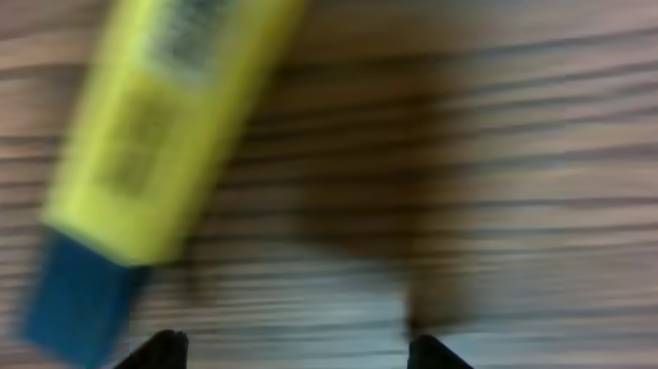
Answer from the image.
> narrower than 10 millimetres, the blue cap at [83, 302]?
No.
